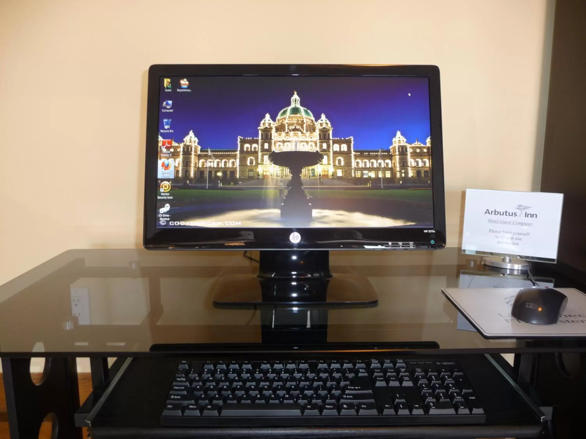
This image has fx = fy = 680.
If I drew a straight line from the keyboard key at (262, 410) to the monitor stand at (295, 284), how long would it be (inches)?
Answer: 11.3 inches
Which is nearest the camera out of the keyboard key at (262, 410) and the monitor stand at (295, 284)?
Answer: the keyboard key
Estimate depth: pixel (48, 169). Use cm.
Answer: 139.6 centimetres
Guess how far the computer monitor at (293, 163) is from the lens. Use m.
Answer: 1.143 metres
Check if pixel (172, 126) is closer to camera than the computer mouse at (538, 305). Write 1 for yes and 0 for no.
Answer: 0
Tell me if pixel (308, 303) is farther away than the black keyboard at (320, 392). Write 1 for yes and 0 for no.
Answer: 1
